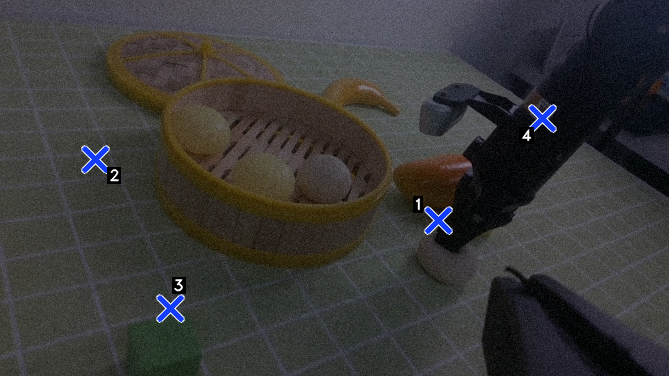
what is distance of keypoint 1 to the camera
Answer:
54.5 cm.
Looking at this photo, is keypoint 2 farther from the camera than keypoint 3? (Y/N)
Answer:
Y.
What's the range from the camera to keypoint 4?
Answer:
35.5 cm.
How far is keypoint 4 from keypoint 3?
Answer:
30.6 cm.
